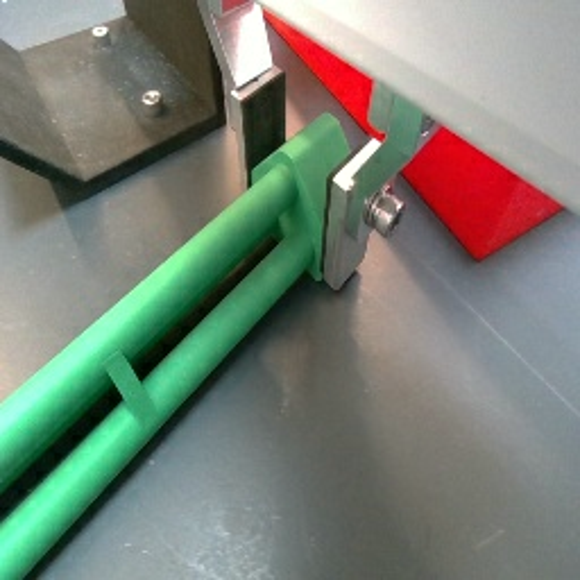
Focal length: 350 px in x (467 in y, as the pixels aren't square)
camera to the point at <551, 261> distance pls
Give it in cm. Tell me briefly.
Around 15.0 centimeters.
closest to cam between the point at <112, 116> and the point at <39, 504>? Tell me briefly.
Going with the point at <39, 504>.
Give the depth of the point at <98, 472> relative to the camera. Give it in cm. Tell me briefly.
10.5 centimeters or so.
Distance of the point at <306, 248> from the lens, in cm? Tell me briefly.
Close to 14.1 centimeters.
What's the depth of the point at <340, 408> in this frame, in cm? Answer in a sentence.
Its depth is about 11.7 centimeters.
what's the real distance the point at <306, 248> to the point at <39, 504>
Give it in cm. Tell me briefly.
About 10.6 centimeters, straight-line.
Camera-to-point at <427, 261> range, in cm? Answer in a sentence.
Its depth is about 14.9 centimeters.
The point at <551, 261> is how far from the point at <98, 472>, in cm? Answer in a sentence.
My estimate is 18.3 centimeters.
